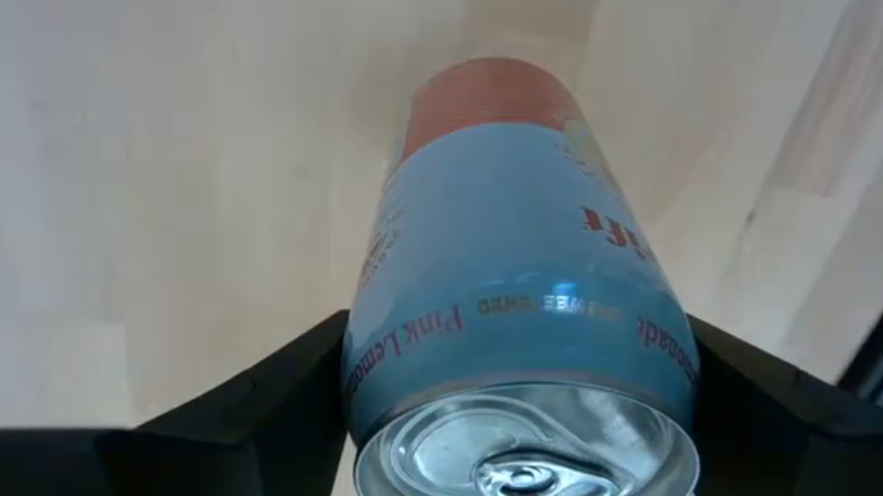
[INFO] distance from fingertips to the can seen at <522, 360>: 4.3 cm
